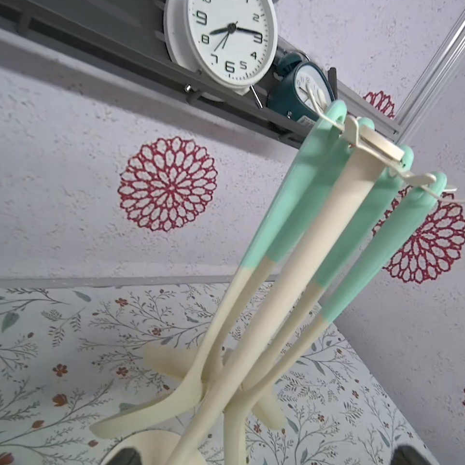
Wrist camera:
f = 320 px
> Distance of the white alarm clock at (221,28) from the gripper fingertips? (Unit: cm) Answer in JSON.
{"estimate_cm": 36.0}
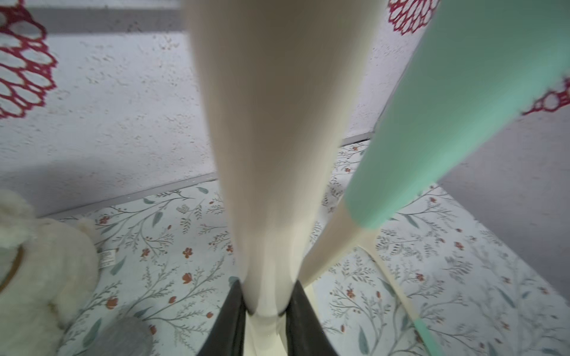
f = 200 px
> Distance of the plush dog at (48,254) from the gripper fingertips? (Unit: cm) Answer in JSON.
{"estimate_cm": 30.1}
